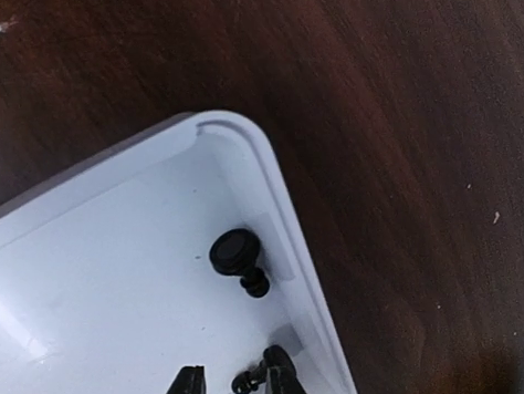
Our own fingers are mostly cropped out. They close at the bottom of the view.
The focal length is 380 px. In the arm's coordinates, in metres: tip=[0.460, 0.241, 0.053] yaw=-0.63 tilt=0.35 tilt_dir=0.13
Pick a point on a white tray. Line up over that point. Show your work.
White tray: at (43, 335)
Where the gripper would land: (210, 326)
Offset right in the image ≈ -0.059 m
Offset up in the image ≈ 0.001 m
Image right, in the arm's axes = (cos(yaw), sin(yaw)) = (cos(-0.63), sin(-0.63)) = (0.808, -0.589)
Image up, in the arm's axes = (-sin(yaw), cos(yaw)) = (0.589, 0.808)
Move = offset right × image right + offset up × image up = -0.059 × (0.808, -0.589) + 0.001 × (0.589, 0.808) = (-0.047, 0.036) m
Goal = tip + move = (0.460, 0.241) + (-0.047, 0.036) = (0.413, 0.277) m
Distance to move = √((-0.047)² + 0.036²) = 0.059 m
Lined up before the move (within 0.02 m)? 0.059 ≥ 0.02, so no
